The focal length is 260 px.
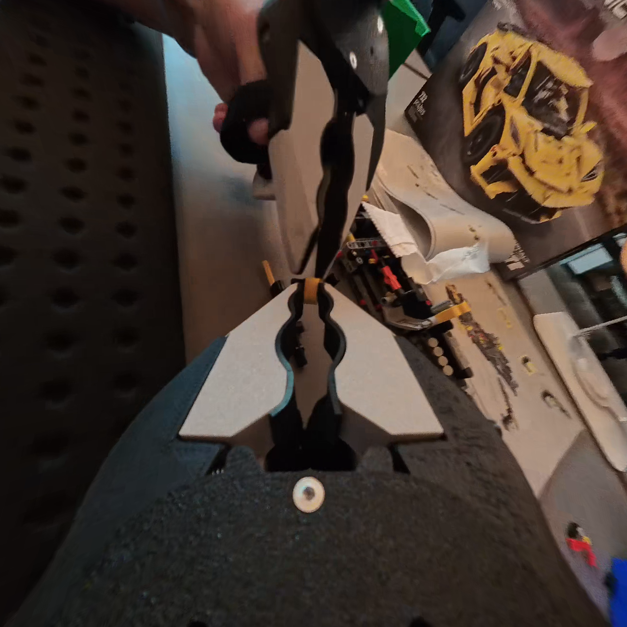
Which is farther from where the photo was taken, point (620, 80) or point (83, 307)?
point (620, 80)

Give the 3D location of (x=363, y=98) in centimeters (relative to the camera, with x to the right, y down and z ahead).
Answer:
(3.0, -12.8, 15.7)

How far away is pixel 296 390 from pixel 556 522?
0.294m

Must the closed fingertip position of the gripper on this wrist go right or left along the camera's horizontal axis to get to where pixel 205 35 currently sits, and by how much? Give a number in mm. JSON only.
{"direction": "left", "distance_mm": 68}

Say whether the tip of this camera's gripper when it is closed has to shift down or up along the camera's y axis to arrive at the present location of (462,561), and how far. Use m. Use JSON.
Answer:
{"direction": "down", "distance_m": 0.054}

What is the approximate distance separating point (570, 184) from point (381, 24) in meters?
0.352

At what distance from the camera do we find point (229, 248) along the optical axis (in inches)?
8.01

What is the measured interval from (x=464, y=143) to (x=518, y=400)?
406mm

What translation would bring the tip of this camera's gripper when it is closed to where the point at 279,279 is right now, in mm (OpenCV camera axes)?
(-27, -12, 62)

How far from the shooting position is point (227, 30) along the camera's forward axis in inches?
5.85

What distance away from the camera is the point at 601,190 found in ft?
1.065

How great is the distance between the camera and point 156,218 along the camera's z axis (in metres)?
0.165

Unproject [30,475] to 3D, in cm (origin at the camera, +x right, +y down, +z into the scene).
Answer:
(-10.5, 6.0, 9.7)

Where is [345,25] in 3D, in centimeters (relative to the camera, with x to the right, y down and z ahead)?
(1.6, -14.5, 13.3)

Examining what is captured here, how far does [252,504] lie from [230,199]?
22.9 cm

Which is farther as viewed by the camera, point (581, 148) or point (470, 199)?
point (470, 199)

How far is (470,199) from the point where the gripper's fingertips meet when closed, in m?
0.429

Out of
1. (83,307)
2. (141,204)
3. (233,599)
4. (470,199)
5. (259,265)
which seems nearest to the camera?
(233,599)

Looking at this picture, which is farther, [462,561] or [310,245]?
[310,245]

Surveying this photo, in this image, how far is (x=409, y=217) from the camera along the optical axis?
0.326 m

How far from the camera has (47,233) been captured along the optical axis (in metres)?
0.131

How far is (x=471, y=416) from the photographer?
0.223ft

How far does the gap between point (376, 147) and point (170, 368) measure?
18.3 centimetres

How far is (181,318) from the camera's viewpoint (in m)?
0.157

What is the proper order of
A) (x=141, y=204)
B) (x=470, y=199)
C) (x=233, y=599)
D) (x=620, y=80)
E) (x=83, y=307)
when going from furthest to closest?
1. (x=470, y=199)
2. (x=620, y=80)
3. (x=141, y=204)
4. (x=83, y=307)
5. (x=233, y=599)

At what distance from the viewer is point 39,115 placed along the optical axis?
0.154 m

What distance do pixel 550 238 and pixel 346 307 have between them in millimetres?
420
